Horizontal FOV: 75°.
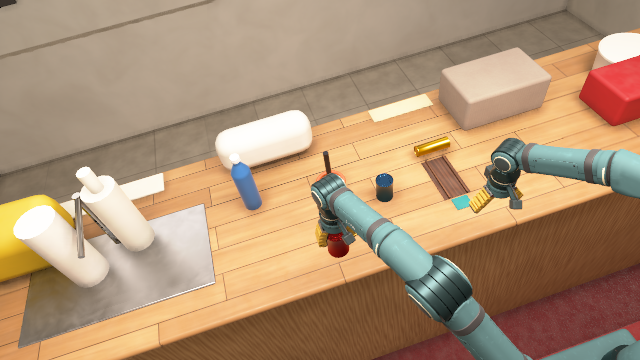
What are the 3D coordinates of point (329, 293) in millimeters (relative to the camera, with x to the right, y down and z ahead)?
(32, 380, 1401)

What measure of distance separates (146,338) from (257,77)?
2.432m

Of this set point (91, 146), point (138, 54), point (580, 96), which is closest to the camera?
point (580, 96)

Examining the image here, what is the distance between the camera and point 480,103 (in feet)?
5.148

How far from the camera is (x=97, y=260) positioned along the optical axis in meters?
1.409

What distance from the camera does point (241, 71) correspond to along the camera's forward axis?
326.4cm

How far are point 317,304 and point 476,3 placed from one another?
3.030m

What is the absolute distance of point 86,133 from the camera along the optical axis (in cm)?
326.4

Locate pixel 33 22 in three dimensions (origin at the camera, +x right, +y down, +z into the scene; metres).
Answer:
(-1.703, -0.936, 2.491)

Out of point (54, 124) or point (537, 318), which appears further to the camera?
point (54, 124)

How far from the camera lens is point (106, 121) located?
323.9cm

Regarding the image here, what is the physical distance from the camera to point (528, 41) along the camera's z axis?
3533 millimetres

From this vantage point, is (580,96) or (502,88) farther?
(580,96)

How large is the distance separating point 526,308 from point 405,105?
4.009ft

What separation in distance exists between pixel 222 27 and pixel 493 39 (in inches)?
89.92

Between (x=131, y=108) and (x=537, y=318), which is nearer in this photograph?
(x=537, y=318)

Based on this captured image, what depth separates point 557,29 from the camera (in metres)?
3.587

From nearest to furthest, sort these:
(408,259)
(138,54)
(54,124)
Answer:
(408,259) → (138,54) → (54,124)

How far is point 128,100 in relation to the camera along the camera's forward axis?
124.59 inches

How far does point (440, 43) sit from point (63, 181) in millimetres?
3246

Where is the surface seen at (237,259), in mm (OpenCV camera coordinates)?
(-282, 271, 1431)

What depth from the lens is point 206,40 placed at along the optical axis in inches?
118.21

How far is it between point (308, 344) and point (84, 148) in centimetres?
265.3
